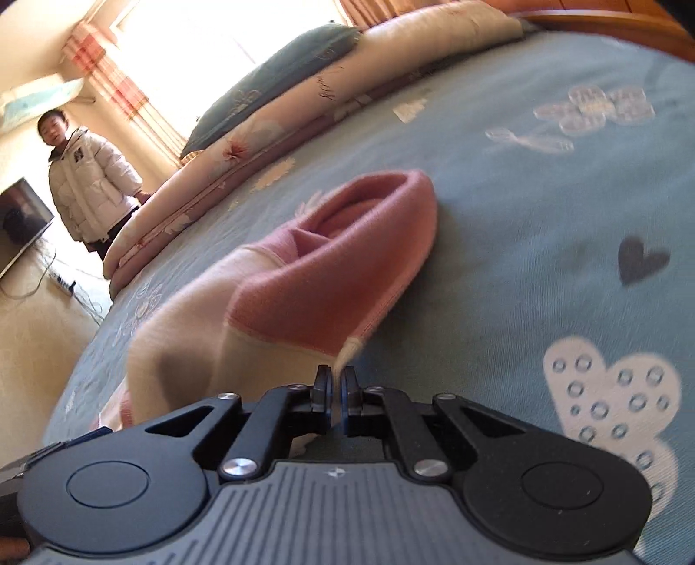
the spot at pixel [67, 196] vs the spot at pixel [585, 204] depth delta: 102 centimeters
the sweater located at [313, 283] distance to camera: 15 centimeters
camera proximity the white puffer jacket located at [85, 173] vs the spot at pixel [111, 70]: The white puffer jacket located at [85, 173]
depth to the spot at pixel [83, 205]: 125 centimeters
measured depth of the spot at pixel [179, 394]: 13 centimeters
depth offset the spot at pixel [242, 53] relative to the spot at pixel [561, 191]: 170 centimeters
